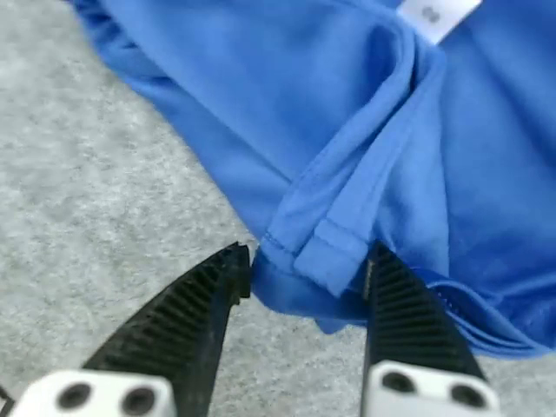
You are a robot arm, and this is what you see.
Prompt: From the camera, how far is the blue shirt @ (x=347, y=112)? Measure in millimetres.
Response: Approximately 132 millimetres.

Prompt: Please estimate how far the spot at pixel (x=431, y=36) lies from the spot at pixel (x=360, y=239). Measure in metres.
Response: 0.067 metres

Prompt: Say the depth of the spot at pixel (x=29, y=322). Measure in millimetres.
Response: Close to 185 millimetres.

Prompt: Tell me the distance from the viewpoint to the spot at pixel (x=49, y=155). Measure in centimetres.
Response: That's 14.8 centimetres.

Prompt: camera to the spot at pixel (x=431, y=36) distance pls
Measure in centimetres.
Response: It's roughly 12.2 centimetres from the lens.

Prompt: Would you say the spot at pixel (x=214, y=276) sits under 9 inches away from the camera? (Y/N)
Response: Y

